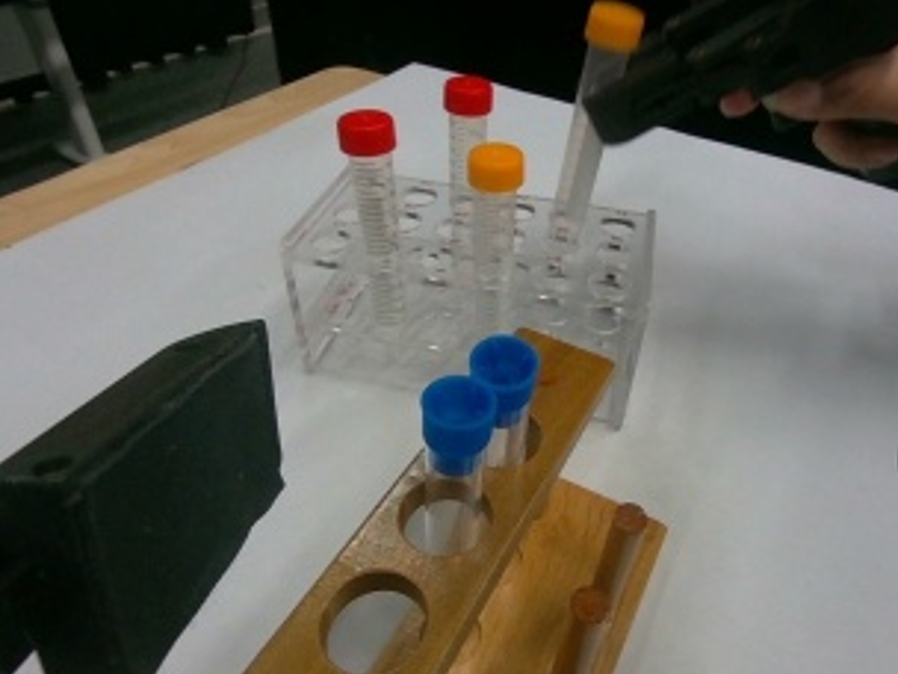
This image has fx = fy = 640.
Someone behind the camera has a finger on the orange cap at x=612, y=25. Should I tell them to slide it left or right to reach the blue cap at x=456, y=400? Format: JSON Answer: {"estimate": "left"}
In a depth map from this camera where larger values mean farther, would the blue cap at x=456, y=400 have a larger value than the orange cap at x=612, y=25? Format: JSON Answer: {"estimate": "no"}
If the orange cap at x=612, y=25 gets picked up only if it is not farther from the camera than the blue cap at x=456, y=400, does the orange cap at x=612, y=25 get picked up? Format: JSON Answer: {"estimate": "no"}
